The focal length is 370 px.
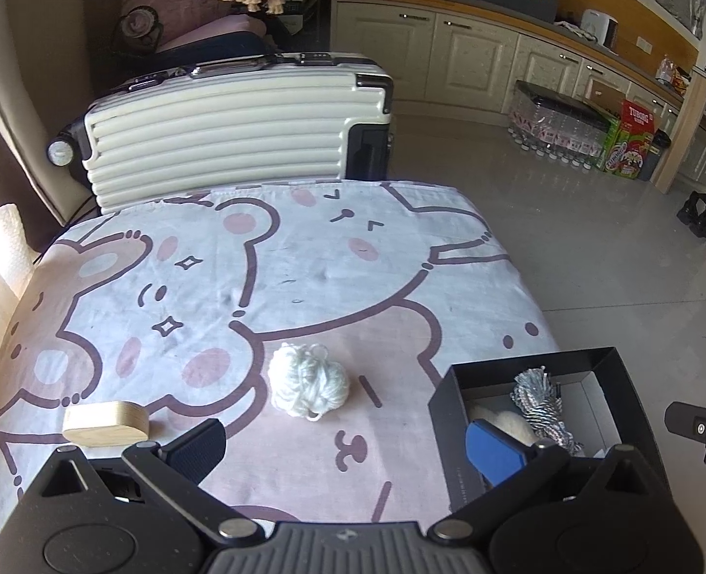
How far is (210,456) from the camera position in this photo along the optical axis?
0.111m

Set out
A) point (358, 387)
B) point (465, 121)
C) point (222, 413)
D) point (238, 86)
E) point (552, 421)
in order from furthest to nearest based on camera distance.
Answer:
point (465, 121) → point (238, 86) → point (358, 387) → point (222, 413) → point (552, 421)

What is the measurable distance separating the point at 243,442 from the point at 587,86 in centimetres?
182.4

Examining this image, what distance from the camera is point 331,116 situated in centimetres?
48.7

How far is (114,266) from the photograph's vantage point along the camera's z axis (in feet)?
1.381

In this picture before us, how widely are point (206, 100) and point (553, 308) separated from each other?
0.708 meters

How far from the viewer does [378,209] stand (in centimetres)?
51.9

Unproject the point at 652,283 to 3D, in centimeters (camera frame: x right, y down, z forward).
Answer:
(84.3, -4.6, 77.2)

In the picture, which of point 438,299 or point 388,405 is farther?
point 438,299

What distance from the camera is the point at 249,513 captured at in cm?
23.5

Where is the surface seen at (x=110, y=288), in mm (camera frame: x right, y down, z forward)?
(-308, -8, 392)

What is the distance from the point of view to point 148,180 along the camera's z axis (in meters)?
0.489

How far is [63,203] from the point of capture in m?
0.469

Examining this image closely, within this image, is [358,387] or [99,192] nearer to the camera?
[358,387]

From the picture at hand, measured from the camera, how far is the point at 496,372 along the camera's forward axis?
284 millimetres

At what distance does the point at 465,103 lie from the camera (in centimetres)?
128.9

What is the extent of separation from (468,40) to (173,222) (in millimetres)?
1247

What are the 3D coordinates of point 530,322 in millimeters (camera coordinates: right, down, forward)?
(211, 37, 396)

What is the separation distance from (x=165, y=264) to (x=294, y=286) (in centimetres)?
17.8

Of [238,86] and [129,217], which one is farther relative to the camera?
[129,217]

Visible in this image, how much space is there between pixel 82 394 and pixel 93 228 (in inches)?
11.83

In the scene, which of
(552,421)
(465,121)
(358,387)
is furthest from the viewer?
(465,121)

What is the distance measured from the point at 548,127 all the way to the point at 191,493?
1.461m
